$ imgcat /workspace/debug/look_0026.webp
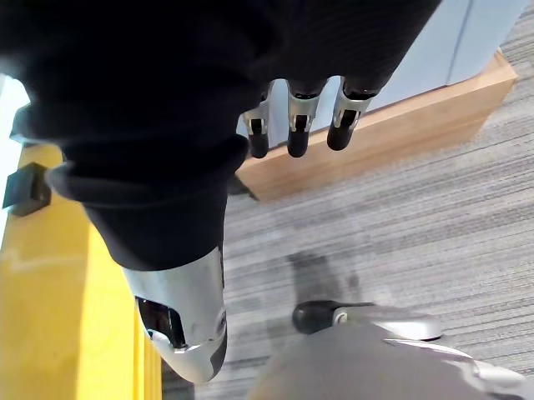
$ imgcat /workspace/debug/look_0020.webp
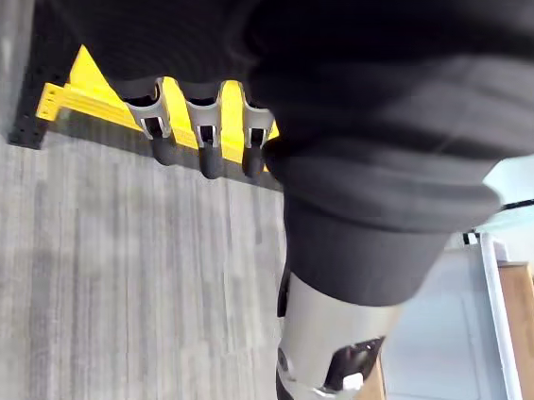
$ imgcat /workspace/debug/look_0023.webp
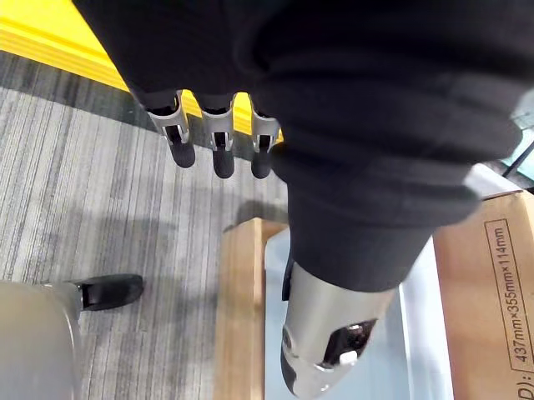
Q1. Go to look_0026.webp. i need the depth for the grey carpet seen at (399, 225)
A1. 54.3 cm

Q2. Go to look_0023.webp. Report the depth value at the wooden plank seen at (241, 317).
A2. 59.5 cm

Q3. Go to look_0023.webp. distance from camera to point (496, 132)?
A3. 5.4 cm

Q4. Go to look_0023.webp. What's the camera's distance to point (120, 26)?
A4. 6.2 cm

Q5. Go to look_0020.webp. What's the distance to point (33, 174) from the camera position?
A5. 49.8 cm

